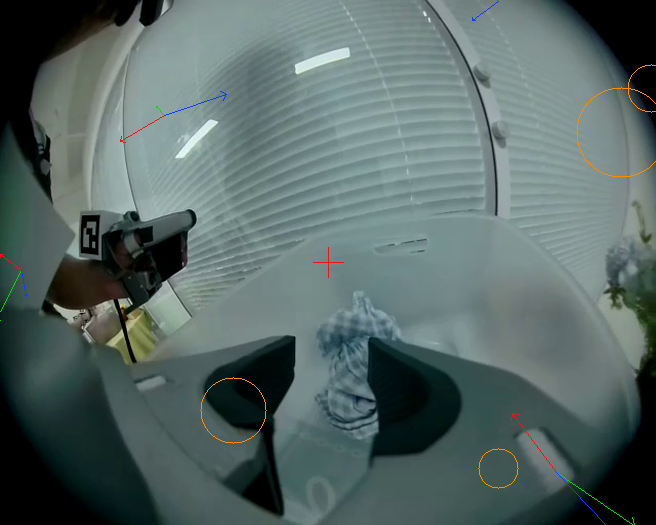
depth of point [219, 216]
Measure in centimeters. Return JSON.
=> {"estimate_cm": 34.2}
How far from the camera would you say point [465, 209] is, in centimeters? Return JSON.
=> {"estimate_cm": 22.4}
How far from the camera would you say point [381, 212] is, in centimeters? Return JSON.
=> {"estimate_cm": 26.9}
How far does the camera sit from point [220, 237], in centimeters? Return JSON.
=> {"estimate_cm": 37.0}
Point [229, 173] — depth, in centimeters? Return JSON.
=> {"estimate_cm": 28.7}
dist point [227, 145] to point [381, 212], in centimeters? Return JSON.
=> {"estimate_cm": 36.2}
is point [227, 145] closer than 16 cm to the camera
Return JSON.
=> {"estimate": false}
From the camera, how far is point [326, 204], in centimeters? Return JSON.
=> {"estimate_cm": 28.3}
